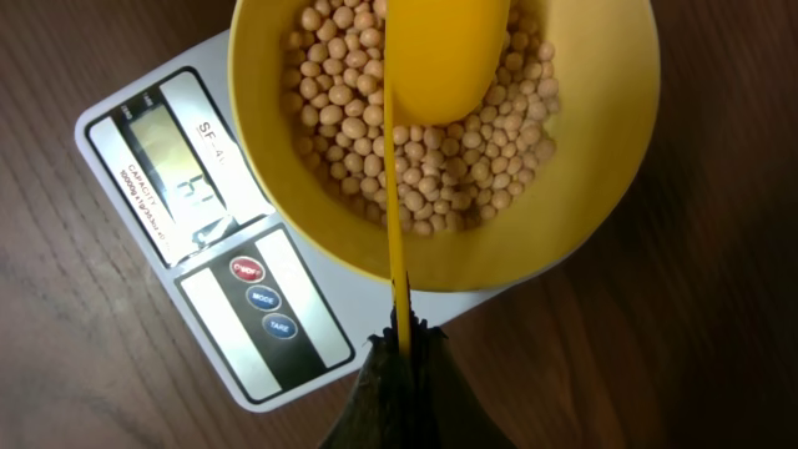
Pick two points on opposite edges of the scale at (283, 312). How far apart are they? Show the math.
Physical size ≈ 15.1 cm
Edges: (143, 76), (335, 380)
Size in pixels = √((335 − 143)² + (380 − 76)²) = 360 px
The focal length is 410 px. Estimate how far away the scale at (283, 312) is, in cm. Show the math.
Depth = focal length × physical size / size in pixels = 410 × 15.1 / 360 = 17.2 cm
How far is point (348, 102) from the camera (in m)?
0.139
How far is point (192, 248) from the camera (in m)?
0.172
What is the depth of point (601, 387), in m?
0.215
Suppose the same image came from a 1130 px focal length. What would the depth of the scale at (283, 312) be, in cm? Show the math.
Depth = focal length × physical size / size in pixels = 1130 × 15.1 / 360 = 47.4 cm
